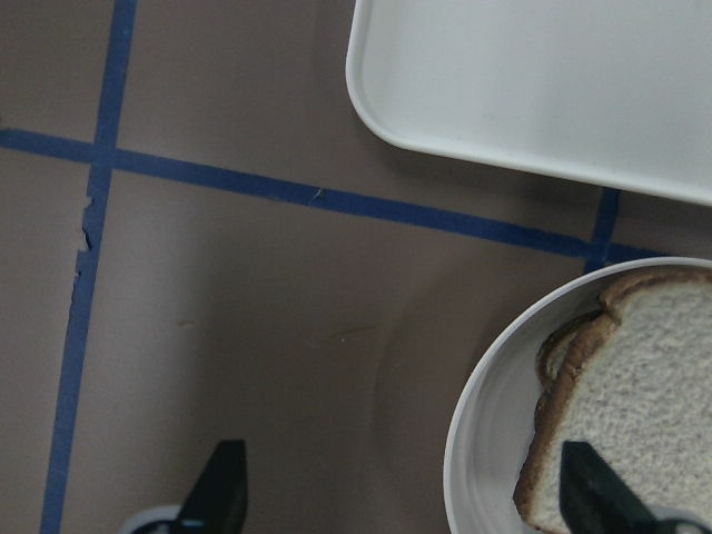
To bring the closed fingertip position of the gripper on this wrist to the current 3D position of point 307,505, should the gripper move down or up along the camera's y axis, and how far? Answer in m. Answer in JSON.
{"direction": "down", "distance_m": 0.060}

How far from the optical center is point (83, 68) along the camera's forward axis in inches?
8.69

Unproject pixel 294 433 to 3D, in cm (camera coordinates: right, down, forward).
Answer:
(-3.2, 8.1, 24.9)

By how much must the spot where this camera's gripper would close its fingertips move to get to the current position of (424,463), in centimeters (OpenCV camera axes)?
(2.0, 3.9, 9.4)

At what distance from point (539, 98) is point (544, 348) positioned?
11.3 centimetres

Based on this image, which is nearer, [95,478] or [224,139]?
[224,139]

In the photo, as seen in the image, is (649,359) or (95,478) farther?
(95,478)

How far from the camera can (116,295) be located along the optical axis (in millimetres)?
236

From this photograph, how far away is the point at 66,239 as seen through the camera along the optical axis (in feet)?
0.758

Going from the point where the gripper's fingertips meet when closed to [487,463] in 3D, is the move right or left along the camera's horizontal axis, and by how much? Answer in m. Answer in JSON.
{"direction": "right", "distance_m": 0.048}

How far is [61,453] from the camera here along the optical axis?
24.6cm

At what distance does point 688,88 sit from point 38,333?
0.316 m

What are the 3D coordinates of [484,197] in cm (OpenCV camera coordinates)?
(5.6, -3.1, 23.5)

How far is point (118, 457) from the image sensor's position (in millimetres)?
248

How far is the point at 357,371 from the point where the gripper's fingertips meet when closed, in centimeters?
8.7

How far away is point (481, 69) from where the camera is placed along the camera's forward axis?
225 millimetres

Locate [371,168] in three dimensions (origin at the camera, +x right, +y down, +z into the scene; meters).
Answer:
(0.005, -0.044, 0.231)

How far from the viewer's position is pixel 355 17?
0.217m

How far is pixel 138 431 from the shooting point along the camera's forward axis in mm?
246

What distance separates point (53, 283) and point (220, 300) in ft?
0.248

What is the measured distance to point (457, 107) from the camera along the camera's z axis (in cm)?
22.7

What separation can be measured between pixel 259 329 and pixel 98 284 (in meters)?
0.076

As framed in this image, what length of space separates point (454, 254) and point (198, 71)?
0.456ft

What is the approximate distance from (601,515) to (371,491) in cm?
15.4
